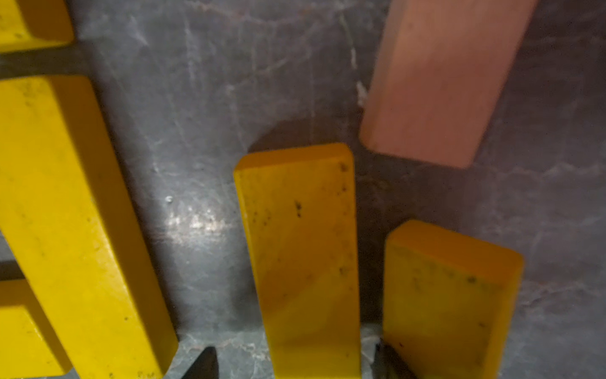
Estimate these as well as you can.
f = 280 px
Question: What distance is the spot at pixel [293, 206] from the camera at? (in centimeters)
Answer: about 7.2 centimeters

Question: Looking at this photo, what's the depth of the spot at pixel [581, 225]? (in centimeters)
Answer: about 9.3 centimeters

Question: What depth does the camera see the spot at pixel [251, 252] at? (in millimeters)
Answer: about 76 millimeters

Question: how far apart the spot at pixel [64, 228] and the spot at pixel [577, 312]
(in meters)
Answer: about 0.170 meters

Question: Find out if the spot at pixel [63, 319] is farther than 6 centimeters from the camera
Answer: yes

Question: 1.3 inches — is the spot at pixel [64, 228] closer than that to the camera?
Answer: no

